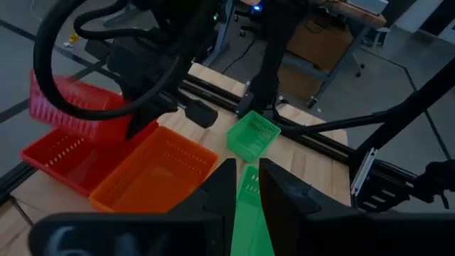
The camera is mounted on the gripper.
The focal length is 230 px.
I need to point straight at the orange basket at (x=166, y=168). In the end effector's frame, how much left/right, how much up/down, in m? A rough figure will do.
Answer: Left by 0.12 m; down by 0.14 m.
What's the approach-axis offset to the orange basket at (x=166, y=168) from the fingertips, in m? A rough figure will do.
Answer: 0.25 m.
